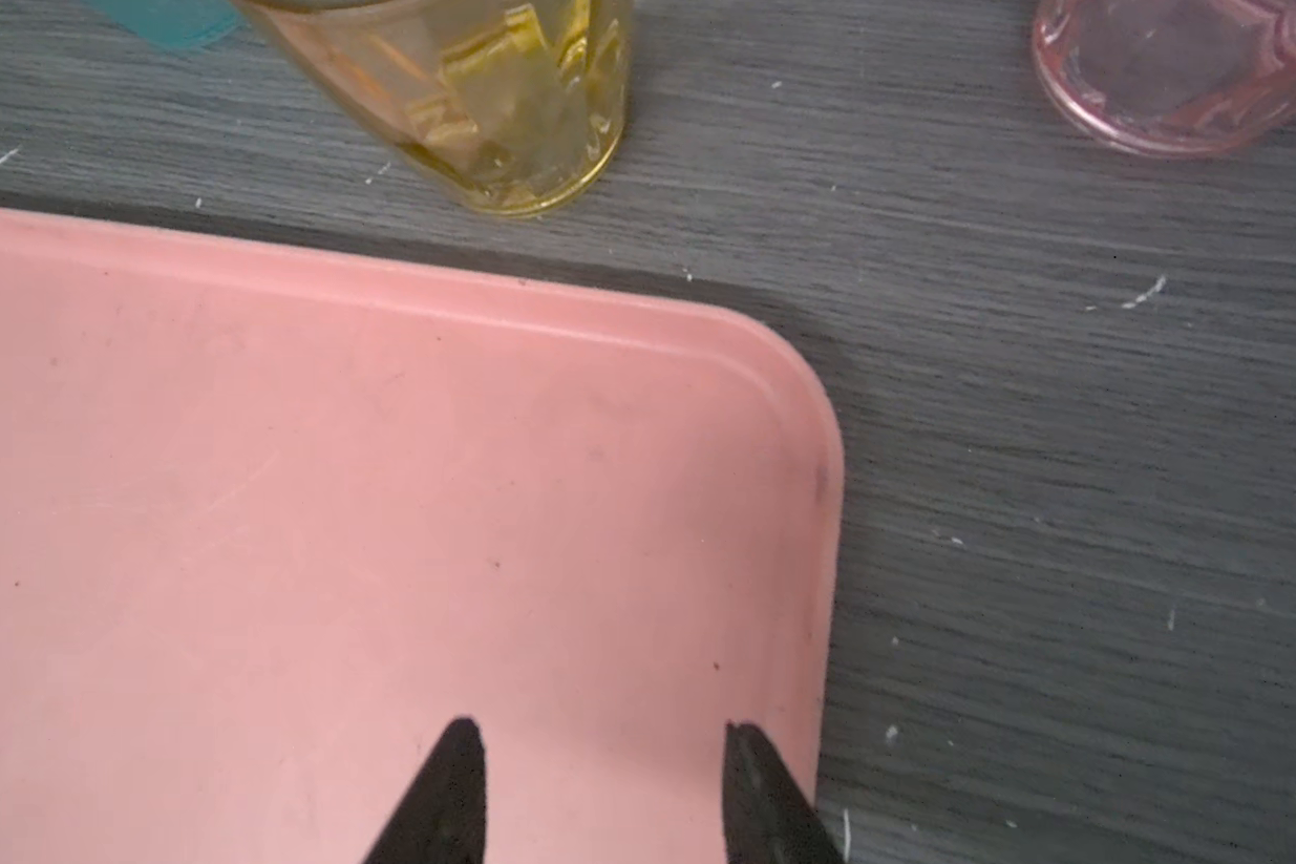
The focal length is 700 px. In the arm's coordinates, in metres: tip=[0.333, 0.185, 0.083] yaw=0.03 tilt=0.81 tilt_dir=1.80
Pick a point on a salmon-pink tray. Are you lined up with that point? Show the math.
Salmon-pink tray: pixel (81, 535)
Going straight down, the gripper lands at: (667, 692)
Error right in the picture ≈ -0.157 m
Error up in the picture ≈ 0.035 m
Picture right, in the arm's axes = (cos(yaw), sin(yaw)) = (cos(0.03), sin(0.03)) = (1.000, 0.030)
Picture up, in the arm's axes = (-sin(yaw), cos(yaw)) = (-0.030, 1.000)
Move = error right × picture right + error up × picture up = -0.157 × (1.000, 0.030) + 0.035 × (-0.030, 1.000) = (-0.158, 0.030) m
Target = tip + move = (0.333, 0.185) + (-0.158, 0.030) = (0.175, 0.215) m
Distance to move = √((-0.158)² + 0.030²) = 0.161 m
Lined up (within 0.02 m)? 0.161 ≥ 0.02, so no
